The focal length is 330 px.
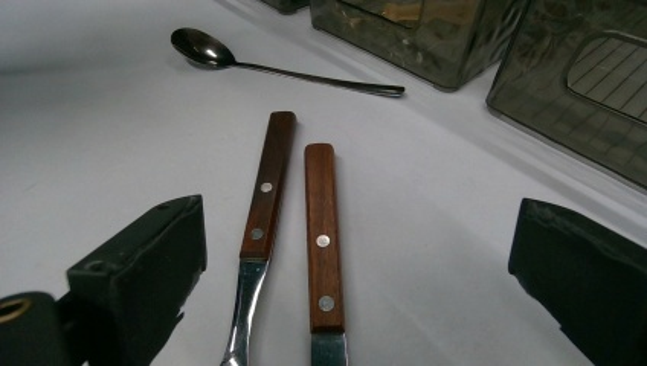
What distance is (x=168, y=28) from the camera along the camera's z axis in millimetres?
311

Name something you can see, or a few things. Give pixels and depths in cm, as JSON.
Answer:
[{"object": "brown-handled fork", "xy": [260, 206], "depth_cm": 15.7}]

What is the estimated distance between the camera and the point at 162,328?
0.214ft

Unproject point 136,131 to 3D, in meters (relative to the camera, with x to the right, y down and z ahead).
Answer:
(-0.120, -0.033, 0.213)

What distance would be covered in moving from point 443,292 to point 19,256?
0.19 meters

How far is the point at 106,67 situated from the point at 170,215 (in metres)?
0.26

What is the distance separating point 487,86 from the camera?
8.78 inches

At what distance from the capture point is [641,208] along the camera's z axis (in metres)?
0.15

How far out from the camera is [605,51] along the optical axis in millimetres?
146

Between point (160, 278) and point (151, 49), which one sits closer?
point (160, 278)

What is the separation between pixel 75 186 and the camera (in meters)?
0.18

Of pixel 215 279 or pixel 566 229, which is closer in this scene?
pixel 566 229

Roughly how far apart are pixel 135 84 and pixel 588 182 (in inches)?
11.72

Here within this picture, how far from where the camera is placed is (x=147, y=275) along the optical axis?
60 mm

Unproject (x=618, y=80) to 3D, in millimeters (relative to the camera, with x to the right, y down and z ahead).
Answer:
(133, -46, 148)

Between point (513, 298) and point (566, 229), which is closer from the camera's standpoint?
point (566, 229)

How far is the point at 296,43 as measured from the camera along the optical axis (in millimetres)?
277

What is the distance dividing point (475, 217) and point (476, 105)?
8.8cm
